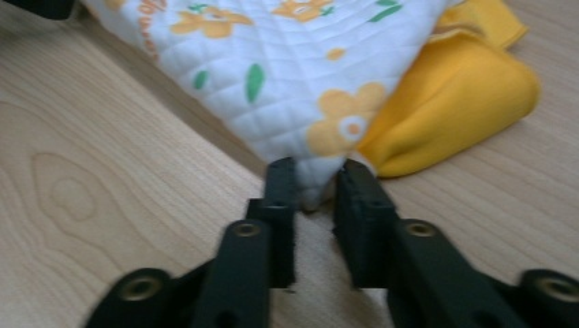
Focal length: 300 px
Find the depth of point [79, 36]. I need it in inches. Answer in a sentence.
From the lens, point [79, 36] is about 6.6 in away.
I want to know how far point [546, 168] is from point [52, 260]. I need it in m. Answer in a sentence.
The direct distance between point [546, 168] and point [52, 260] works out to 0.191 m.
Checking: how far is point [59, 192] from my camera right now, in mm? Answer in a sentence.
Point [59, 192] is at a depth of 120 mm.
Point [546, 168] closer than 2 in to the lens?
No.
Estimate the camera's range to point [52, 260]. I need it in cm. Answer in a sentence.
The distance between the lens and point [52, 260] is 10.7 cm.
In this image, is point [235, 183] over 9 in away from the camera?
No.
